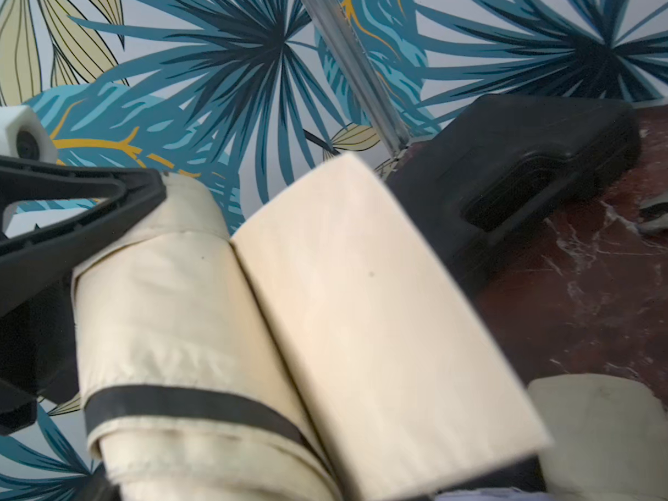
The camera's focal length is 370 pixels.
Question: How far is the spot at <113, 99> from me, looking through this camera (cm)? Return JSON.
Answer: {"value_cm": 45.1}

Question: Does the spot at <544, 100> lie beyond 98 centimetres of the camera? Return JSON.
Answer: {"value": false}

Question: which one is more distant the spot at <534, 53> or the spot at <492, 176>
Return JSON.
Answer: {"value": "spot at <534, 53>"}

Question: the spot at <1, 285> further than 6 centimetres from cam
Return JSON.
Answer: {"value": true}

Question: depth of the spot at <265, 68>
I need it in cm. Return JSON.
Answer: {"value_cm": 59.1}

